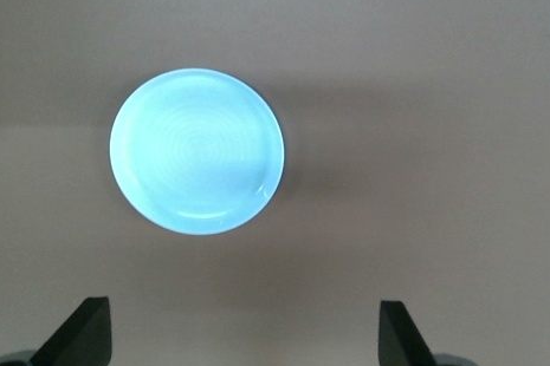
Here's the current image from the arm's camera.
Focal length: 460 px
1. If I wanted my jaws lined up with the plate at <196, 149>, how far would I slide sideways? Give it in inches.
3.0 inches to the left, approximately.
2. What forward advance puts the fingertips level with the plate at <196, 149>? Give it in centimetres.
34.4 centimetres ahead.
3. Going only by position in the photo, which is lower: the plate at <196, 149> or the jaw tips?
The jaw tips are lower in the photo.
